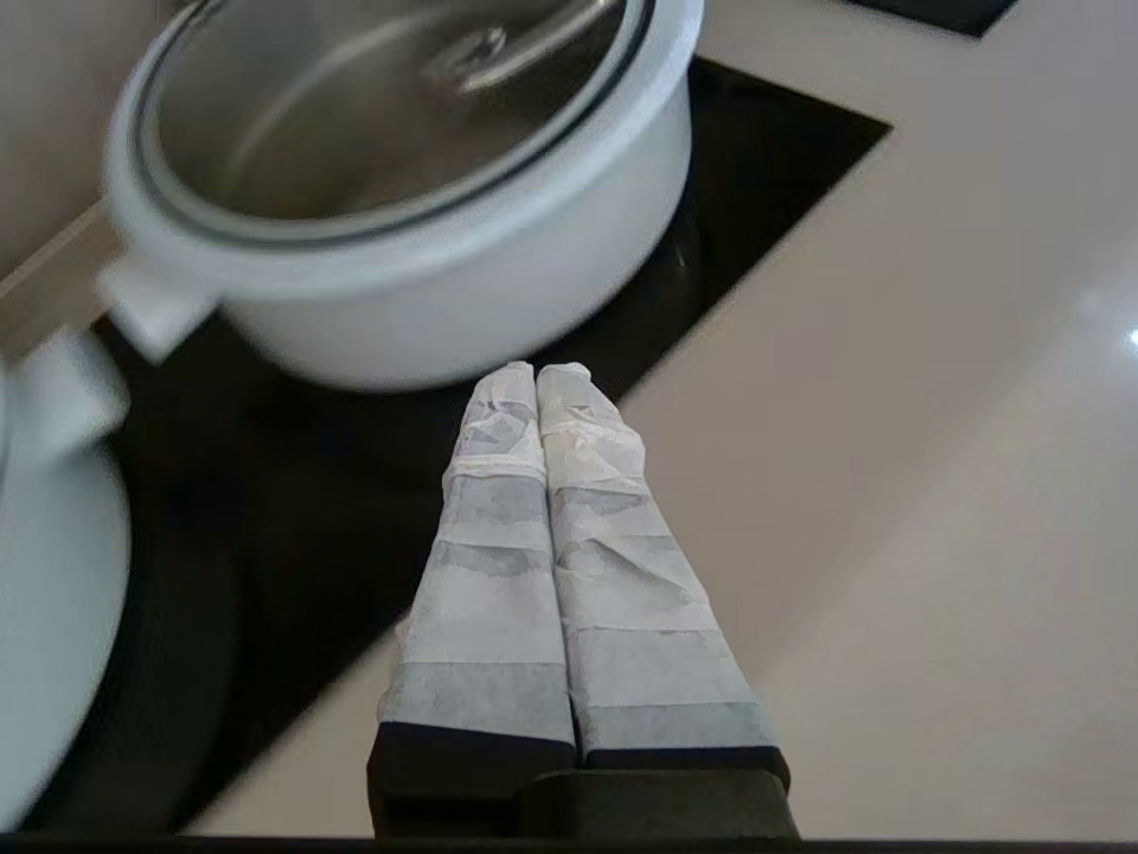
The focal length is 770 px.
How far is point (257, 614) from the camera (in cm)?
40.0
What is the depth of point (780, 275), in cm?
43.5
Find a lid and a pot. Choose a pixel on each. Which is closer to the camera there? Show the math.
Lid: pixel (308, 138), depth ≈ 54.2 cm
Pot: pixel (403, 223), depth ≈ 34.4 cm
Comparison: 34.4 < 54.2
Closer: pot
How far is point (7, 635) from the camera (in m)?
0.344
